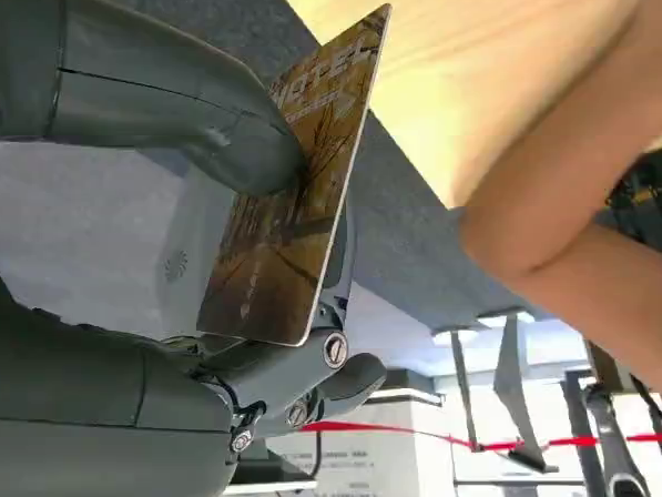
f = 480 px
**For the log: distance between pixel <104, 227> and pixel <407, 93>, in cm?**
About 192.0 centimeters apart.

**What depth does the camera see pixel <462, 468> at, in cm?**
549.9 centimeters from the camera.

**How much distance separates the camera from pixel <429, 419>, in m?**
Pixel <429, 419> sits about 5.553 meters away.

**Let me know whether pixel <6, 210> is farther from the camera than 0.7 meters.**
Yes

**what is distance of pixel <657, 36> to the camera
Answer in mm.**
It's about 315 millimeters away.

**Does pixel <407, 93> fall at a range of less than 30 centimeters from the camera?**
No

